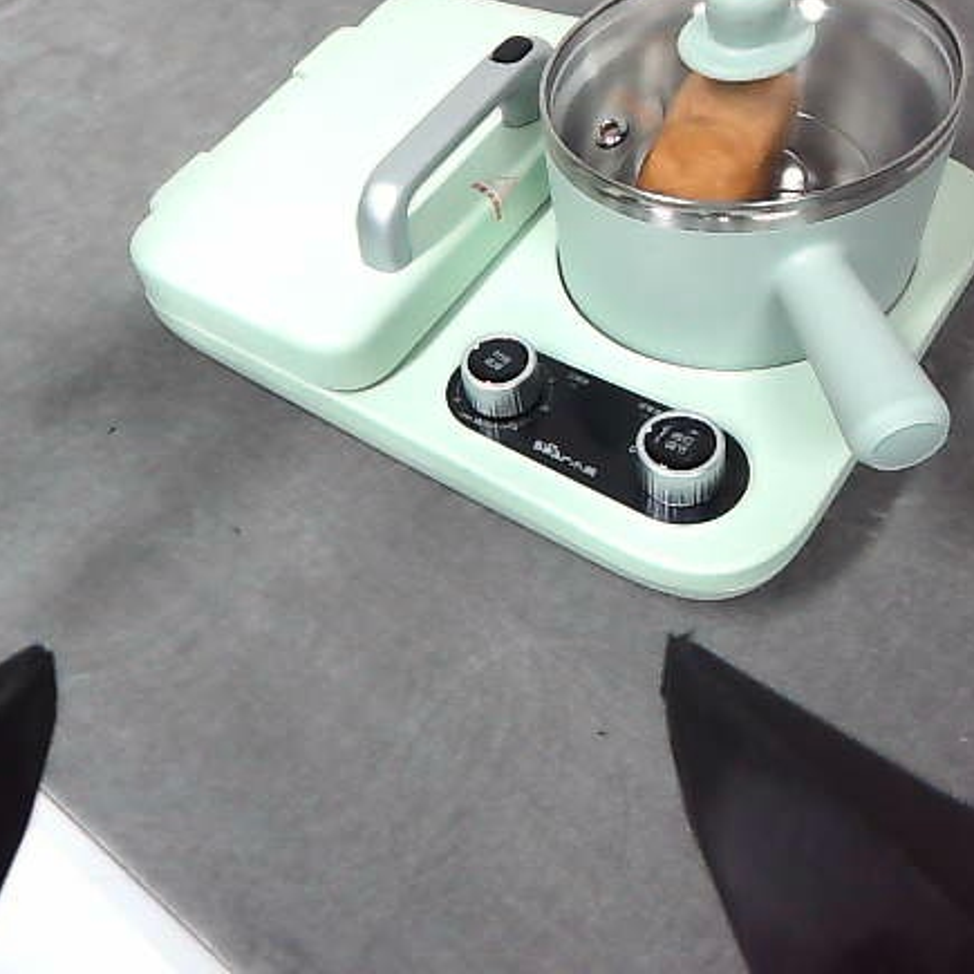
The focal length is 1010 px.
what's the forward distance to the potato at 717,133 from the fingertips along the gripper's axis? 30.8 cm
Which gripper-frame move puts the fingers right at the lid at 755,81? right by 14.8 cm / up by 5.8 cm / forward by 29.5 cm
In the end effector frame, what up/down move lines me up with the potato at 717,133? up by 3.8 cm
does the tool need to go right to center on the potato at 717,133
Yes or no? yes
